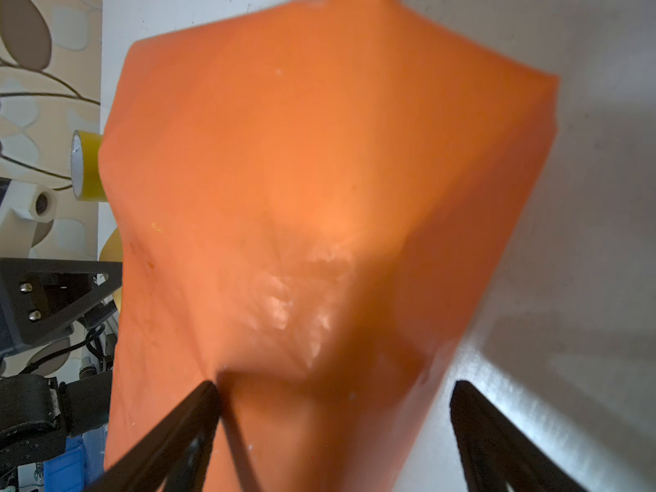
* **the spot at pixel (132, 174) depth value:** 9.5 cm.
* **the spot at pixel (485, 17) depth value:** 10.0 cm.
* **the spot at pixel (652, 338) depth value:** 7.9 cm.
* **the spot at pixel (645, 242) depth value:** 7.8 cm.
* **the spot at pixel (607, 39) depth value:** 8.0 cm.
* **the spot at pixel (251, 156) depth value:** 6.4 cm.
